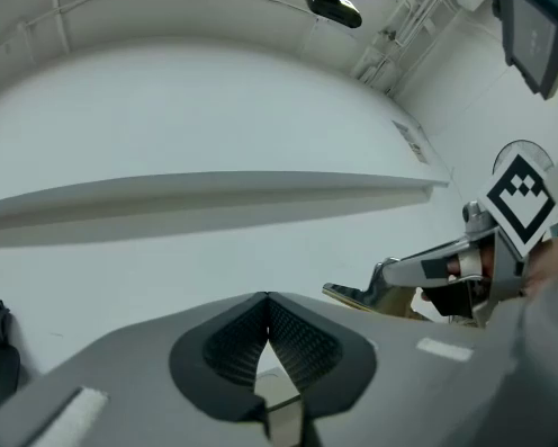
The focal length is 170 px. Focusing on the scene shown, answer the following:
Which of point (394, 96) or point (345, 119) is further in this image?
point (394, 96)

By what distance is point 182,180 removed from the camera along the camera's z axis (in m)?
0.50

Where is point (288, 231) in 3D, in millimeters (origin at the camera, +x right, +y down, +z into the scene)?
(40, 33, 708)

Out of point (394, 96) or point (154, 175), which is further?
point (394, 96)

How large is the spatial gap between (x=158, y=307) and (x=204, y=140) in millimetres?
593

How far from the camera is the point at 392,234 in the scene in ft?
3.14

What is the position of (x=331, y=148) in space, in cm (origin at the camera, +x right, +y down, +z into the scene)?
(25.9, -36.7, 76.8)

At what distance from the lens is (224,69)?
0.76m

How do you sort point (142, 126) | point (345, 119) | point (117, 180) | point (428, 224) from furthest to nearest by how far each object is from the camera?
point (428, 224), point (345, 119), point (142, 126), point (117, 180)

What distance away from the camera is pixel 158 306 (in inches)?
17.56

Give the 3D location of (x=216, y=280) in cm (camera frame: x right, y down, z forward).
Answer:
(-21.1, 19.8, 54.4)

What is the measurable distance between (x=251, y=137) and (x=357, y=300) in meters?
0.64

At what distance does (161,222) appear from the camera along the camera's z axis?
0.54 m

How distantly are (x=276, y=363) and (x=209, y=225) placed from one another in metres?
0.55

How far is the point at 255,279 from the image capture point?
592 millimetres

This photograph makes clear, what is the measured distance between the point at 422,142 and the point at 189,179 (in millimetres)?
2446

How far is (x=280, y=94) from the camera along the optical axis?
820 millimetres

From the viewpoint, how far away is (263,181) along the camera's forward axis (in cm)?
64.8

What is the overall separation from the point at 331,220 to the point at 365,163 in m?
0.37

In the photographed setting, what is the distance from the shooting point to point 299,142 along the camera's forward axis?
0.70 m

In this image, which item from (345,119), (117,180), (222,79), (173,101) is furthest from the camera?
(345,119)

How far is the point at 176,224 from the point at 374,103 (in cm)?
204.9

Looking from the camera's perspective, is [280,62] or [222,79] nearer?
[222,79]
